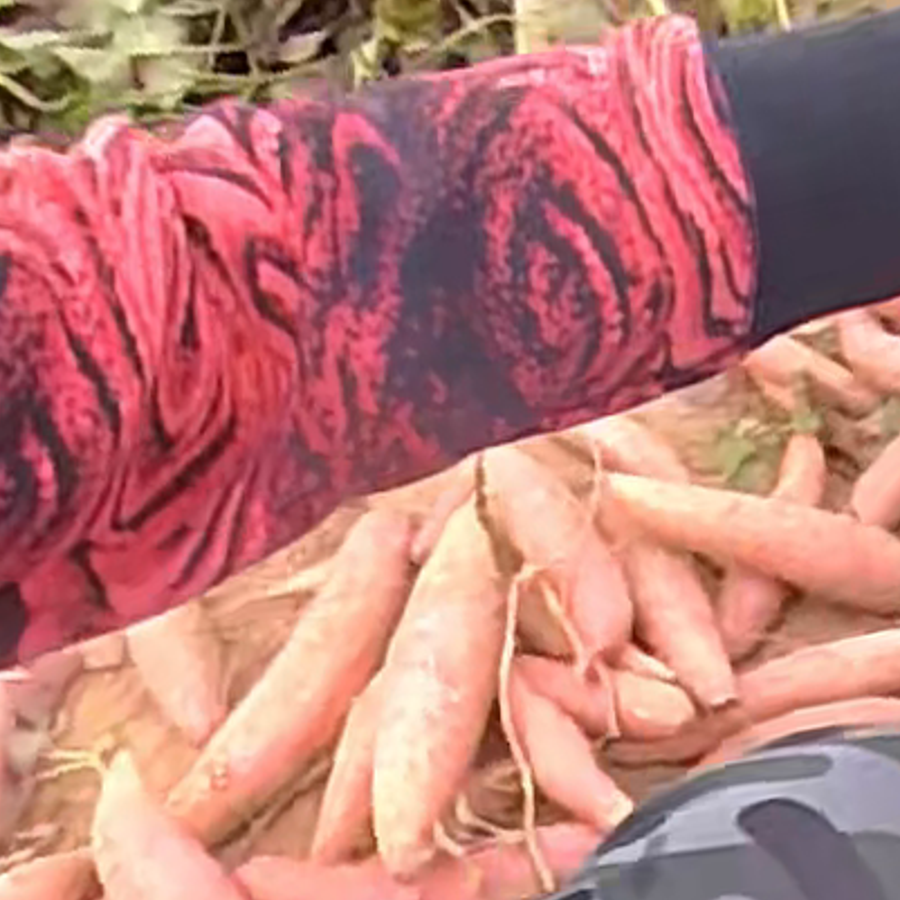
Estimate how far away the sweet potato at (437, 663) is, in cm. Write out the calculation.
Edges: (485, 523), (382, 863)
Real size ≈ 20.1 cm
Apparent size = sqrt((485 - 382)^2 + (863 - 523)^2) = 355 px
Focal length ≈ 1530 px
Distance = focal length * real size / apparent size = 1530 * 20.1 / 355 = 86.6 cm
